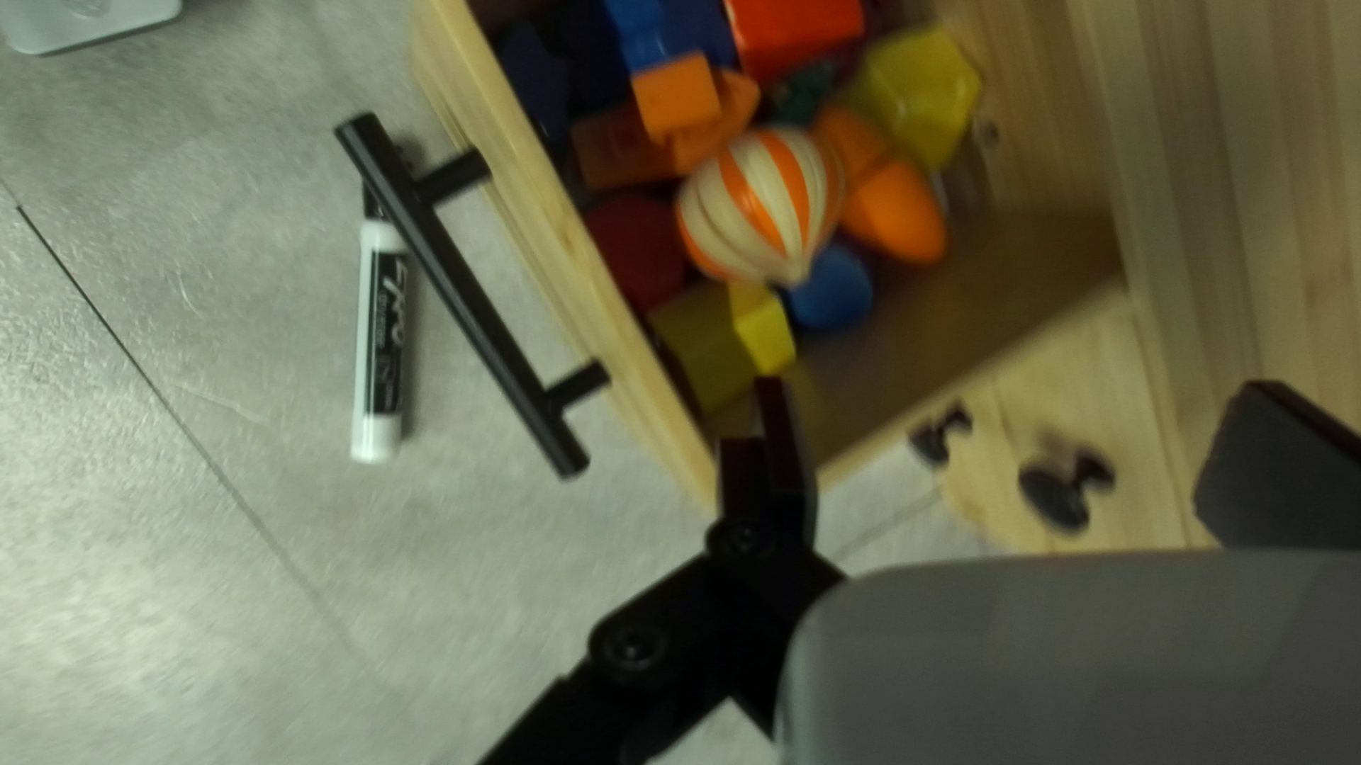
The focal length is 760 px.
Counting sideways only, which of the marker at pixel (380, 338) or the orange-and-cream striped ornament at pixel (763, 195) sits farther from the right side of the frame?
the marker
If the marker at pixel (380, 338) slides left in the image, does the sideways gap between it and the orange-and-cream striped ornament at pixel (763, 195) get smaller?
no
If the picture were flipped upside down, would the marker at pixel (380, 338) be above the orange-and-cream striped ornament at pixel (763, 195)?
yes
